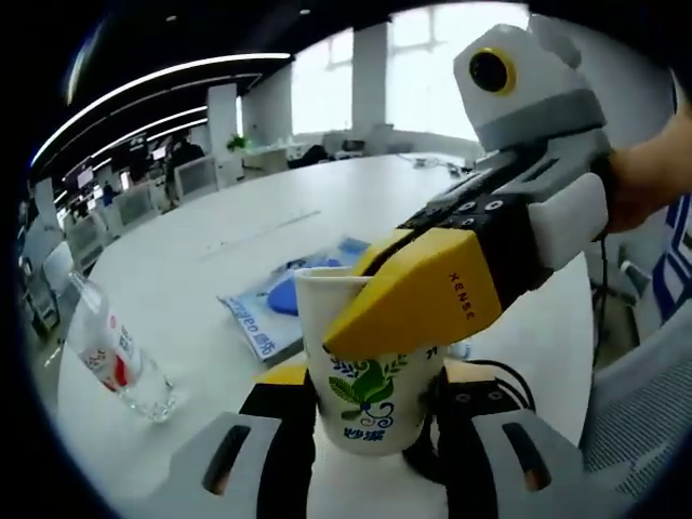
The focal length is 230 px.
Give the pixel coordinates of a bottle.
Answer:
(117, 351)

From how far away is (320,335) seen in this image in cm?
7.9

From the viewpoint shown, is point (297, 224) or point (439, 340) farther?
point (297, 224)

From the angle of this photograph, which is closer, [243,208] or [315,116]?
[243,208]

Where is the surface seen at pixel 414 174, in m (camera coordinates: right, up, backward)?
(0.188, 0.373, -0.863)

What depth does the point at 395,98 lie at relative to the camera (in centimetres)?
222.6

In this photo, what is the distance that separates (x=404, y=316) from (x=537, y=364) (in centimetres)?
21.9

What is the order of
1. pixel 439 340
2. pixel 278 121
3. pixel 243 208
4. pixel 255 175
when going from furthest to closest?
pixel 278 121, pixel 255 175, pixel 243 208, pixel 439 340

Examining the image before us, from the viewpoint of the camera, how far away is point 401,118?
2.315m

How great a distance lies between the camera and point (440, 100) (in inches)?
74.84

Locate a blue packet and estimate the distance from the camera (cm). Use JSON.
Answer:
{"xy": [283, 303], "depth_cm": 24.3}

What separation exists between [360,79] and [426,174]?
8.671 feet

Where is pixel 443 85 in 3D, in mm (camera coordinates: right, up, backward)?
(806, 1927, -1782)

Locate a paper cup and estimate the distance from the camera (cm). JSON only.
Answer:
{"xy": [370, 373], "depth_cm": 7.6}

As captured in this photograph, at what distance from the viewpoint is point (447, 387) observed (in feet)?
0.250

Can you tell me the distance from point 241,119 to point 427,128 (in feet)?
16.410

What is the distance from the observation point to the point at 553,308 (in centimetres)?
24.0

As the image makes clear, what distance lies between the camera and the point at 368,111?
2555 mm

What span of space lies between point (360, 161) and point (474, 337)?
1126 millimetres

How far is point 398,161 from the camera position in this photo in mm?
1139
